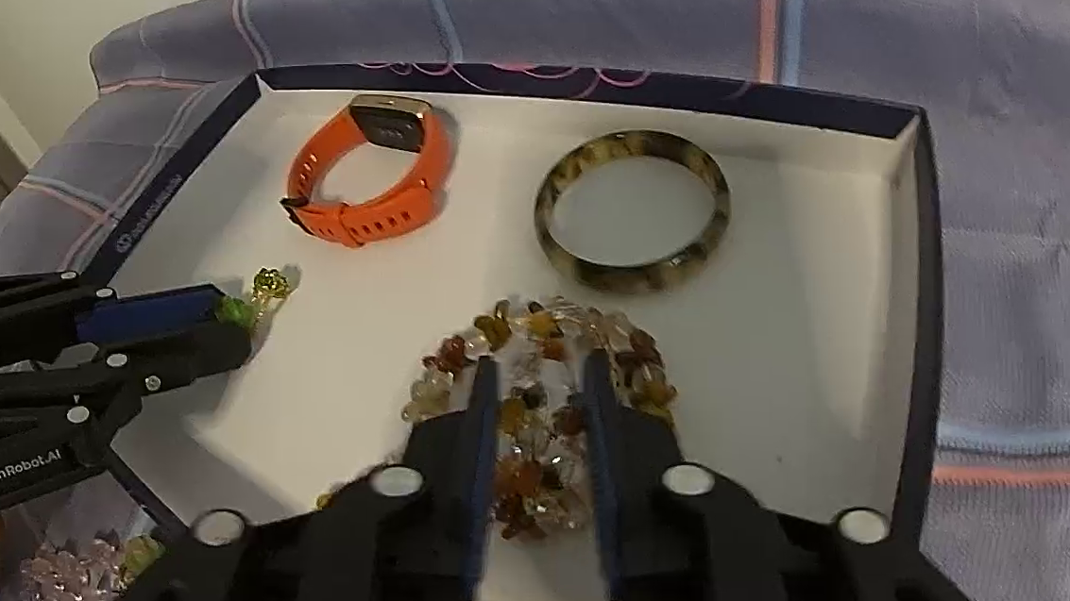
If the orange rubber-strapped smartwatch is going to bump into the jewelry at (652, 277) by moving sideways, it has to move which way in the picture, left or right?
[A] right [B] left
Answer: A
As a shutter curtain closes across the frame starting from the left, which is hidden last, the orange rubber-strapped smartwatch or the jewelry?
[A] the jewelry [B] the orange rubber-strapped smartwatch
Answer: A
If the photo were flipped upside down, which of the jewelry or the orange rubber-strapped smartwatch would end up nearer the bottom edge?
[A] the orange rubber-strapped smartwatch [B] the jewelry
Answer: A
